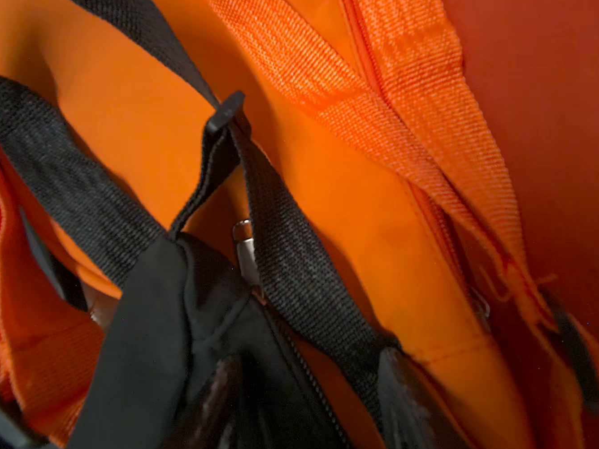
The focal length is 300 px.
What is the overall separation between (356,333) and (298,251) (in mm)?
29

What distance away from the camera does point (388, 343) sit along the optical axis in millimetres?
92

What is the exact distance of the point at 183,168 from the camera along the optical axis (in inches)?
4.28

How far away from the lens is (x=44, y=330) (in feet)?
0.397

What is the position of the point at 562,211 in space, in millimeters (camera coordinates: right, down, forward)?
(73, -4, 80)

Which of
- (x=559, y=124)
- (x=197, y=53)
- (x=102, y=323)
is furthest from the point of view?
(x=102, y=323)

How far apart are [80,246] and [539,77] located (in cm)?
15.9

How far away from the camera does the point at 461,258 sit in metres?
0.088

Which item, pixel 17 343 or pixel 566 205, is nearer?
pixel 566 205

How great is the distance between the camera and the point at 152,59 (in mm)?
108

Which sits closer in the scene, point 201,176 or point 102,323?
point 201,176

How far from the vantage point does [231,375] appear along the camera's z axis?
8.7cm

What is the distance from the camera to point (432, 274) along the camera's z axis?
0.284 ft

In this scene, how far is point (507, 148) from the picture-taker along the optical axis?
0.275 ft

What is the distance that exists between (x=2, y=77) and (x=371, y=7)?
5.62 inches

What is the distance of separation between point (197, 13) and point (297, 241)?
0.082 m

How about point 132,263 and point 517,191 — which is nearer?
point 517,191

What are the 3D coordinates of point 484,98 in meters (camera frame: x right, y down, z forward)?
(0.055, -0.035, 0.085)

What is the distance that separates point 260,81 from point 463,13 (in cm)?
6.6

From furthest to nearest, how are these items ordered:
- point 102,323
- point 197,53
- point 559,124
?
point 102,323 > point 197,53 > point 559,124

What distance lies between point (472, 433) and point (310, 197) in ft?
0.248

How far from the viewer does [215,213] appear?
108 millimetres

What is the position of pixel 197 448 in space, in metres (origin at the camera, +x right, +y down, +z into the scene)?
(-0.020, 0.041, 0.065)
